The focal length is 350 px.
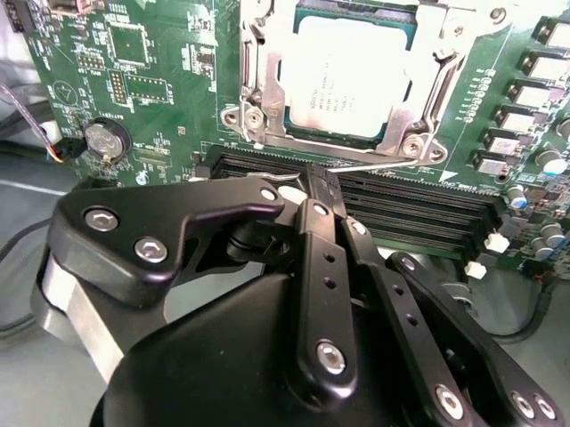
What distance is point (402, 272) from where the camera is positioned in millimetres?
114

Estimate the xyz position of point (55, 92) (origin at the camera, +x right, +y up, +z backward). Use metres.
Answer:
(-0.113, 0.059, -0.173)

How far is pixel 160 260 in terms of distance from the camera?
7.2cm

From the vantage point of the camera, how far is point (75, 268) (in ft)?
0.231

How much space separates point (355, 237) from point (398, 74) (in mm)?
64

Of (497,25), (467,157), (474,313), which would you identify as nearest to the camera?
(497,25)

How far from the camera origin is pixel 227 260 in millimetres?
111

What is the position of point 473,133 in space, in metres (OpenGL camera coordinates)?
(0.079, 0.033, -0.147)

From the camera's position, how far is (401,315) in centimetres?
8.4

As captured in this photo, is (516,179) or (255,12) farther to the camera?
(516,179)

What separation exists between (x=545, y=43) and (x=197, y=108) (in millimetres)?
137

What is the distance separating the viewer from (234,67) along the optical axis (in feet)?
0.483

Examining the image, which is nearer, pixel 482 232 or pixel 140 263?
pixel 140 263

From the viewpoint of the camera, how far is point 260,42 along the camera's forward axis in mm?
133

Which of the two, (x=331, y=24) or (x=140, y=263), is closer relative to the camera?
(x=140, y=263)

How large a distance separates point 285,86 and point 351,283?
0.082m

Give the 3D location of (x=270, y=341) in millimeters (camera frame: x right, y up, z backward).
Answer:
(-3, -26, -70)

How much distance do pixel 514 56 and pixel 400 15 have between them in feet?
0.147

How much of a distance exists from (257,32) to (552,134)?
0.407 ft

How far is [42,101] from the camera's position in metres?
0.195

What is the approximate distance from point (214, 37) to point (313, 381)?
133 millimetres

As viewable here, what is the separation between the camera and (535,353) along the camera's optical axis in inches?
6.37

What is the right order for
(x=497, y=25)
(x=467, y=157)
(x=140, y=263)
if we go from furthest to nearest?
(x=467, y=157) > (x=497, y=25) > (x=140, y=263)
